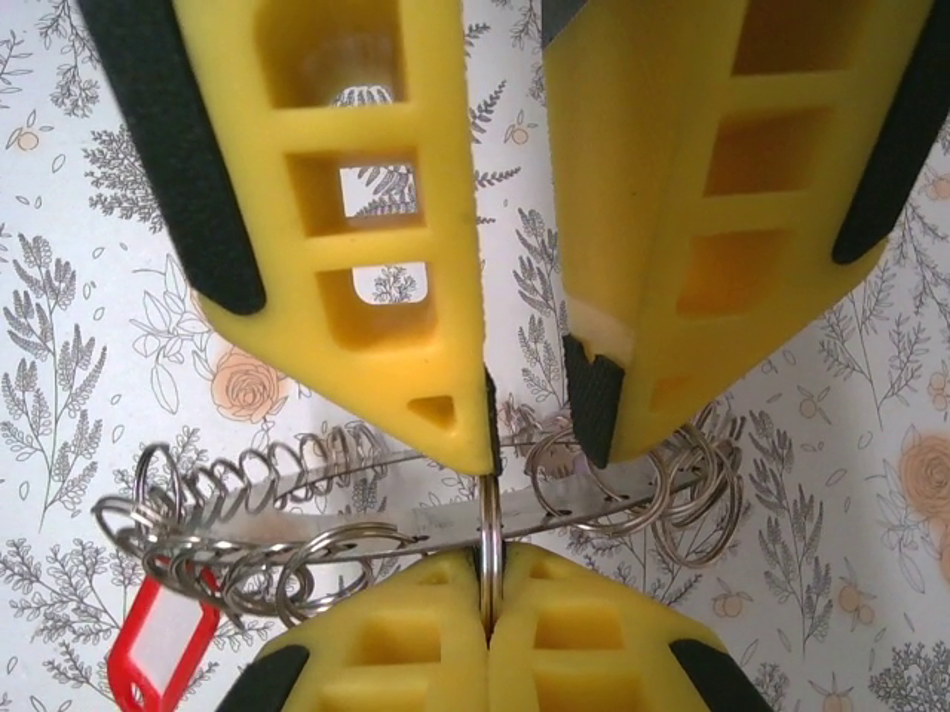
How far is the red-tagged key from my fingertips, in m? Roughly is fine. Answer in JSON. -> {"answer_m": 0.09}
